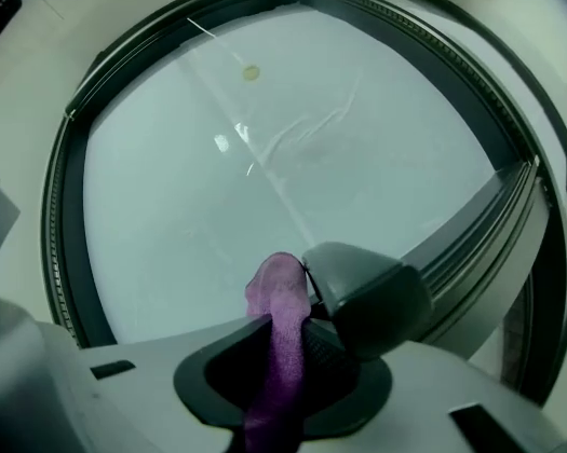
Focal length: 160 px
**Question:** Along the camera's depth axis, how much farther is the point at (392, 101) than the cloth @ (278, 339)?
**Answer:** About 96 millimetres

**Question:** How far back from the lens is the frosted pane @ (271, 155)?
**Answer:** About 195 millimetres

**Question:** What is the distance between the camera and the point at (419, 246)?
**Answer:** About 157 millimetres

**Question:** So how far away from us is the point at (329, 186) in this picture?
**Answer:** About 182 millimetres

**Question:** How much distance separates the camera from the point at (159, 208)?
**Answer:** About 206 millimetres

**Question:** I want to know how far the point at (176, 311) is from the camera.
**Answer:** About 183 millimetres

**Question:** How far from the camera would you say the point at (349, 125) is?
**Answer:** About 191 millimetres

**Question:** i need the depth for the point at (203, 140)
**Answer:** About 212 millimetres

